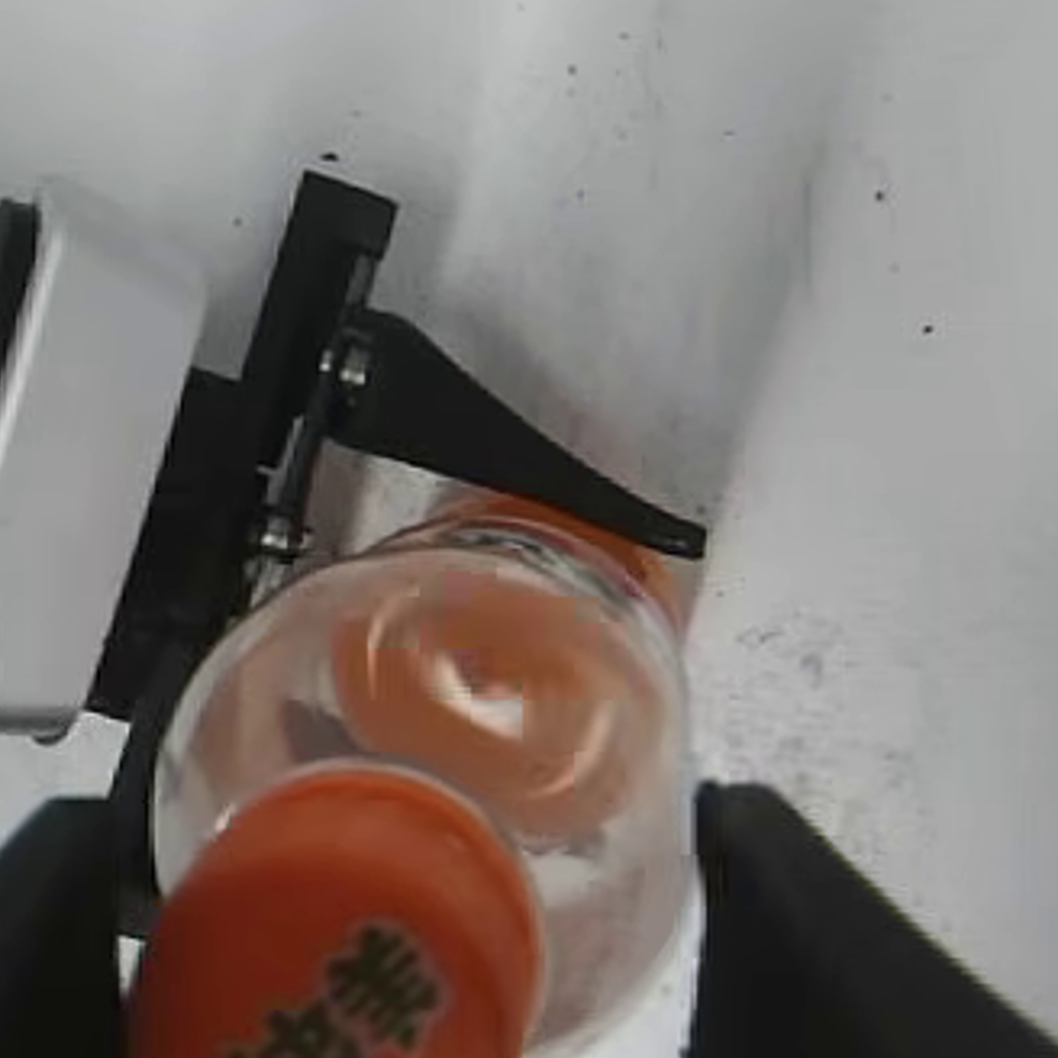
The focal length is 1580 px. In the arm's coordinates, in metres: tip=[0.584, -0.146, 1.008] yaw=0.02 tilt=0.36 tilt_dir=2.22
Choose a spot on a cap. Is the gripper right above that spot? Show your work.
Cap: at (337, 995)
Going straight down, the gripper lands at: (412, 919)
Error right in the picture ~ -0.005 m
Error up in the picture ~ -0.004 m
Picture right, in the arm's axes = (cos(yaw), sin(yaw)) = (cos(0.02), sin(0.02)) = (1.000, 0.020)
Picture up, in the arm's axes = (-sin(yaw), cos(yaw)) = (-0.020, 1.000)
Move = error right * picture right + error up * picture up = -0.005 * (1.000, 0.020) + (-0.004) * (-0.020, 1.000) = (-0.005, -0.004) m
Goal = tip + move = (0.584, -0.146) + (-0.005, -0.004) = (0.579, -0.150) m
Distance to move = sqrt((-0.005)**2 + (-0.004)**2) = 0.006 m
Lined up (within 0.02 m)? 0.006 < 0.02, so yes
